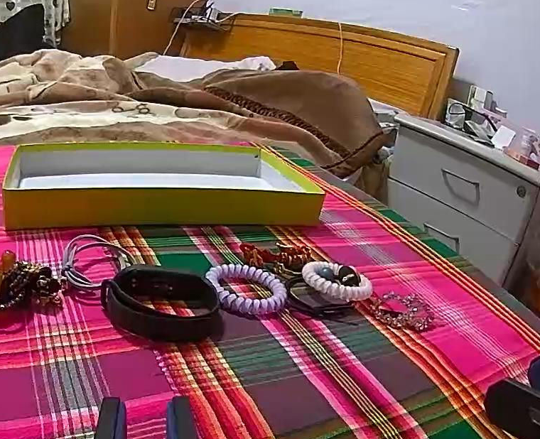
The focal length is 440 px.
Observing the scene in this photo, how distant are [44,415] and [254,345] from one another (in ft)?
0.388

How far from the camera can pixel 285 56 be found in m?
1.806

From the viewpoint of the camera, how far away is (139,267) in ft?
0.823

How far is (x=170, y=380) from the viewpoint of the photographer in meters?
0.192

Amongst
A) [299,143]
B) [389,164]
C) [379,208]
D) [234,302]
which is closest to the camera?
[234,302]

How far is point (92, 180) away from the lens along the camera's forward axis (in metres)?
0.418

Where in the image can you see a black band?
(163, 300)

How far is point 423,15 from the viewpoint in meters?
1.423

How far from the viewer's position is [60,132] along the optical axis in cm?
79.4

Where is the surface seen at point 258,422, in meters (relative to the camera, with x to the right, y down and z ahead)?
(-0.002, 0.089, 0.180)

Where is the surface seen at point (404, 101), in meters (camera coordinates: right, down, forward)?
(0.480, -0.413, 1.433)

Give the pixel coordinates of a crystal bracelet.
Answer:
[401, 310]

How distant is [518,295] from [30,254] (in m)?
1.169

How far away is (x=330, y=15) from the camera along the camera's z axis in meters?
1.710

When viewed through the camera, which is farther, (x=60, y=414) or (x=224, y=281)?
(x=224, y=281)

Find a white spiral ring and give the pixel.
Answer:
(336, 281)

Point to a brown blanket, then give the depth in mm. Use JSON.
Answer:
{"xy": [50, 99], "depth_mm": 1116}

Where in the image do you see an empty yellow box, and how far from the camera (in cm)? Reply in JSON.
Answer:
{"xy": [163, 204], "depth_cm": 34.5}

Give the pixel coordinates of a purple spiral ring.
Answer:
(246, 289)

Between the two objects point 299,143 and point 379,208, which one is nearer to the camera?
point 379,208

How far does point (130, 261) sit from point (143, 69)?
1.792 m

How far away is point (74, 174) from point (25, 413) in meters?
0.336

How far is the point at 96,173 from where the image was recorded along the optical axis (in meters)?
0.448
